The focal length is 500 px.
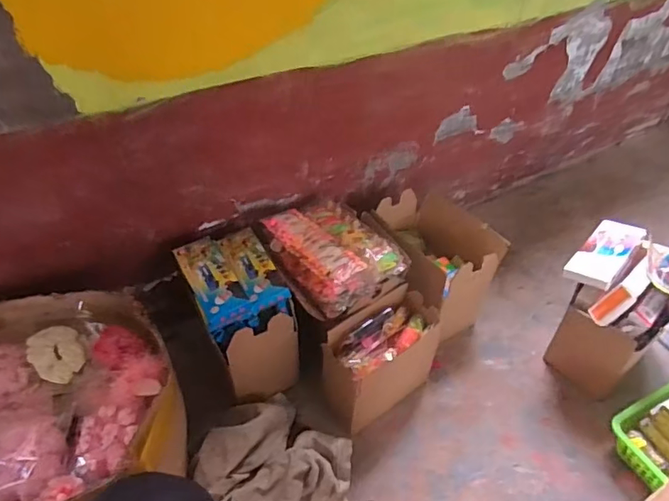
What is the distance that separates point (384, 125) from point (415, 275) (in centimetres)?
33.3

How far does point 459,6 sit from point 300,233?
0.52 m

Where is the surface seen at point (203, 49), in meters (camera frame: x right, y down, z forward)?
(-0.191, -0.293, 0.725)

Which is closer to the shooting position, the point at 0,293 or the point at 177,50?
the point at 177,50

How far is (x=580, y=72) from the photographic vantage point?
1.34 m

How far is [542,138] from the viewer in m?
1.41

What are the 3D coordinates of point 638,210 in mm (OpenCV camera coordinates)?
(904, -119, 1479)

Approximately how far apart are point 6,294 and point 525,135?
1242 mm

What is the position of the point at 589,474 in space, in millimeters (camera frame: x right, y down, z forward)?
(438, 385, 855)

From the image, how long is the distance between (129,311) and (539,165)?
1209 millimetres

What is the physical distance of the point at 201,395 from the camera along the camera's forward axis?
103.5cm

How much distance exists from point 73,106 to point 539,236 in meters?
1.18

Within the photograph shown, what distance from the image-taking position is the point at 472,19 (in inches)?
38.25

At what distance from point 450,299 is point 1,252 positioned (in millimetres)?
745

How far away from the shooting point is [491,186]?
1411 millimetres

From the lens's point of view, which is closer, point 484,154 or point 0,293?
point 0,293

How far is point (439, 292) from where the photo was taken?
90.6 centimetres

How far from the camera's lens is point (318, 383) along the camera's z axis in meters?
0.91

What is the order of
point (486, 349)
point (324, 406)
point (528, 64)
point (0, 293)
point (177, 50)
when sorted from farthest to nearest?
point (528, 64), point (486, 349), point (324, 406), point (0, 293), point (177, 50)

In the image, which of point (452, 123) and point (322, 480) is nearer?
point (322, 480)

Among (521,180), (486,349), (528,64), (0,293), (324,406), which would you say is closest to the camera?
(0,293)

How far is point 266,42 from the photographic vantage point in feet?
2.55

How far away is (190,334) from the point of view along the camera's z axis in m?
1.01
